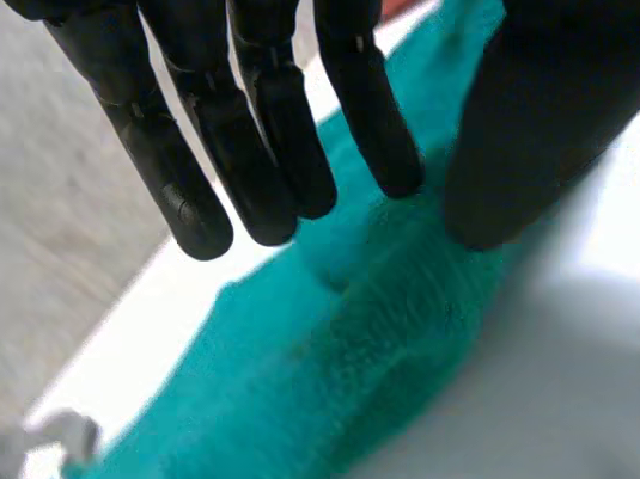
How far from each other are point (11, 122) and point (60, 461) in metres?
0.487

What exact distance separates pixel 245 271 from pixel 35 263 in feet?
1.301

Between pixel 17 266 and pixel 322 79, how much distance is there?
0.487 meters

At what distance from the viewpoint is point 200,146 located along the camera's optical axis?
0.760 metres

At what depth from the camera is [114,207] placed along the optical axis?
68.2 centimetres

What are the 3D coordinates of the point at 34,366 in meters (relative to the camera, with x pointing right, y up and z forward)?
(-0.371, -0.165, 0.611)

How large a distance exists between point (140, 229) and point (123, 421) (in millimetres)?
394

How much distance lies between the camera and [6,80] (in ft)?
2.029

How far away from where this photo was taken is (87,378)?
509 millimetres

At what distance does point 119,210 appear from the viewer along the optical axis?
685mm

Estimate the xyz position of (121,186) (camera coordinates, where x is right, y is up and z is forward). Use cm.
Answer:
(-28.9, 7.7, 69.0)

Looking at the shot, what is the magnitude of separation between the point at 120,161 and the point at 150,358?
15.25 inches

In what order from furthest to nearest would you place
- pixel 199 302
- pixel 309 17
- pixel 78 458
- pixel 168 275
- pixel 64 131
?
pixel 309 17 > pixel 64 131 > pixel 168 275 > pixel 199 302 > pixel 78 458

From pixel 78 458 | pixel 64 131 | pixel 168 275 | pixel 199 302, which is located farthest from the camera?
pixel 64 131

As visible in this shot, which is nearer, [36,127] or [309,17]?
[36,127]

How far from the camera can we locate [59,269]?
2.086 ft

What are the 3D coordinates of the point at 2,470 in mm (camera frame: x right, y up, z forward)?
(-248, -181, 368)

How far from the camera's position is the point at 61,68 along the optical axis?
0.657 meters

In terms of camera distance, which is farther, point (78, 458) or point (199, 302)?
point (199, 302)

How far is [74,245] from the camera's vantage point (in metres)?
0.649

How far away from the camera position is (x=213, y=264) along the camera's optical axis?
0.456 m

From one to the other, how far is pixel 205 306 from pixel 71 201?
0.372 metres
